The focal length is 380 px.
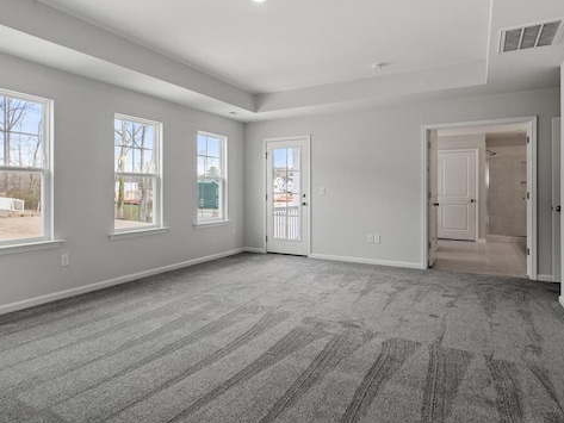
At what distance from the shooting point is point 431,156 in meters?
5.78

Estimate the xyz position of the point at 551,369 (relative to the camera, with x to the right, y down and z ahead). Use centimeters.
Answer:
(170, 100, 254)

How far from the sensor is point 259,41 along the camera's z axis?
393cm

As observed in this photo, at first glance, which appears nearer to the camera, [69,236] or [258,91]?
[69,236]

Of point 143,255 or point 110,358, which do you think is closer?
point 110,358

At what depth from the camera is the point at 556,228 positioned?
481 cm

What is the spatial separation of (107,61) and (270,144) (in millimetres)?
3477

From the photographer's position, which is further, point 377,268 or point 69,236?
point 377,268

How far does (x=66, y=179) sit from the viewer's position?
3.95 meters

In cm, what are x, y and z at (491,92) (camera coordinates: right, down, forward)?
(270, -154, 498)

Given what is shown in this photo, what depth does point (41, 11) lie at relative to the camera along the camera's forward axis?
3030mm

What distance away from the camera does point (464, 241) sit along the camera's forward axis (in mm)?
8707

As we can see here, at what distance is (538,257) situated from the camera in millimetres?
4952

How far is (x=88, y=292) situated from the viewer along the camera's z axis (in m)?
4.19

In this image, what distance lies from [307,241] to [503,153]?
6.41 m

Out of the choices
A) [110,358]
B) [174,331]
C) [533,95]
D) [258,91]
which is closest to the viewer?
[110,358]

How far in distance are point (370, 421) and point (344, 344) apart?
93 centimetres

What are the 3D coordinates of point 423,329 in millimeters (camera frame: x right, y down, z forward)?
(1158, 963, 3234)

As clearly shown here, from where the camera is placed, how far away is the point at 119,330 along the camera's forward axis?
3.10m

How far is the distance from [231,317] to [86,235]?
2004 mm

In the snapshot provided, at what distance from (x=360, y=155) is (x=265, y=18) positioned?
3.06 m

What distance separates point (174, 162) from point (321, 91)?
2374 mm

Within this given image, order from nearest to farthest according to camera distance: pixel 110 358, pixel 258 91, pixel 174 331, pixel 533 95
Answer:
pixel 110 358
pixel 174 331
pixel 533 95
pixel 258 91
